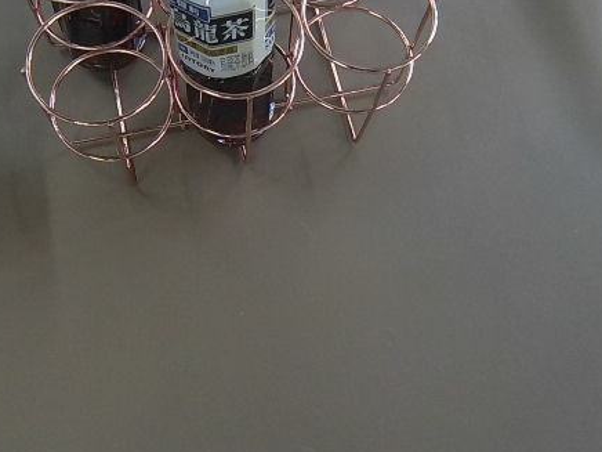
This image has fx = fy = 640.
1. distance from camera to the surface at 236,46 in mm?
364 mm
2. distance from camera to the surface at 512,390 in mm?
471 mm
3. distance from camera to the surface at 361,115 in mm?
517 mm
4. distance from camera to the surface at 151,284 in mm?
463 mm
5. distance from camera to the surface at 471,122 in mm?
525 mm
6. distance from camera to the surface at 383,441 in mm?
452 mm
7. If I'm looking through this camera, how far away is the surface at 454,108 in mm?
527 mm
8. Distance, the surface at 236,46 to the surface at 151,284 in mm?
190 mm
